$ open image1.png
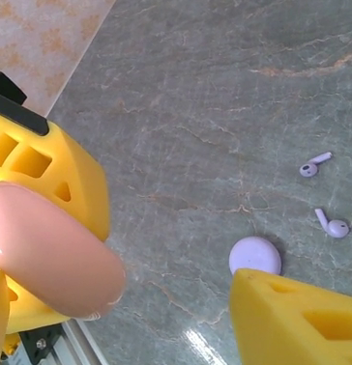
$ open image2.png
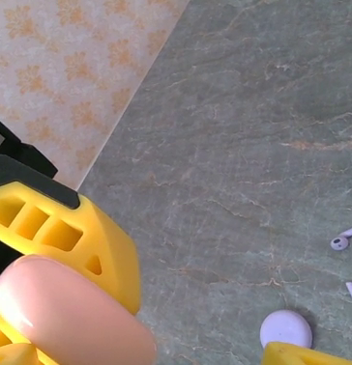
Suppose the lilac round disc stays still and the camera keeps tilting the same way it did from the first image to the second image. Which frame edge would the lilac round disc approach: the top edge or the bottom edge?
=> the bottom edge
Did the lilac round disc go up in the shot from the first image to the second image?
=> no
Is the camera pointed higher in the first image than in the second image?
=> no
